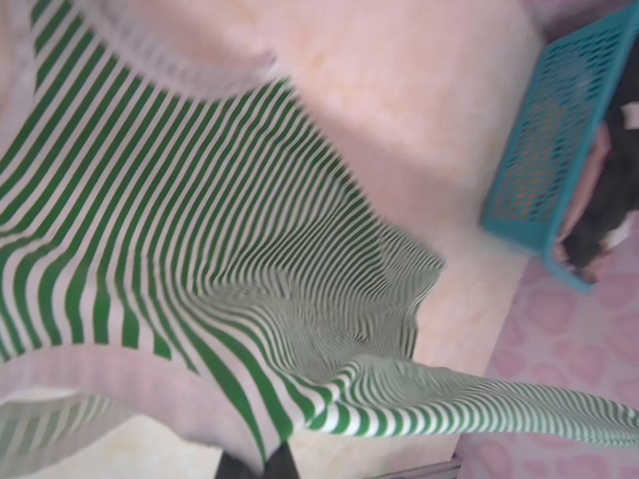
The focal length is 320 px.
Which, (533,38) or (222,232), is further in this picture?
(533,38)

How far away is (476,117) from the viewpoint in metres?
0.51

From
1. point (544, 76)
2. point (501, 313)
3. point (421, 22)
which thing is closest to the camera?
point (421, 22)

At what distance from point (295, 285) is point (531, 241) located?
35.3 centimetres

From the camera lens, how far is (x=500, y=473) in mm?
732

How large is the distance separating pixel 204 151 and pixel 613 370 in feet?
2.58

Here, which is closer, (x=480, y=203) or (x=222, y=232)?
(x=222, y=232)

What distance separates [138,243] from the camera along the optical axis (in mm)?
221

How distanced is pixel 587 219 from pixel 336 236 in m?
0.37

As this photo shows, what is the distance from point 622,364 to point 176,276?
781 mm

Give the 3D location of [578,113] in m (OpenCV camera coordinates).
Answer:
(0.326, -0.152, 0.499)

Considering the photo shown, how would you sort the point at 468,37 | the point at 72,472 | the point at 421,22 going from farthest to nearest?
the point at 468,37 > the point at 421,22 > the point at 72,472

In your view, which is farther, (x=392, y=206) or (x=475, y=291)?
(x=475, y=291)

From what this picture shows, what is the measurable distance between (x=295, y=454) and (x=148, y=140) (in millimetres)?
389

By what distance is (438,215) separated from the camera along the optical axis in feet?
1.65

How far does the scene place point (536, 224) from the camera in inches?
19.67

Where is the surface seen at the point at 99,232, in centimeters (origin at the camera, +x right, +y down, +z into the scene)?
(-15.6, -0.5, 20.2)

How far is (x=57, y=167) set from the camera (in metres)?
0.18

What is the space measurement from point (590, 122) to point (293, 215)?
408 millimetres

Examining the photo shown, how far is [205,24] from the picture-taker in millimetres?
241

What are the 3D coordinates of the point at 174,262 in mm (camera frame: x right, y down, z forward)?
(-116, 17, 238)

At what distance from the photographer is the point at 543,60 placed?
567 millimetres

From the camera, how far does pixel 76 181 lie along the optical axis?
0.630ft
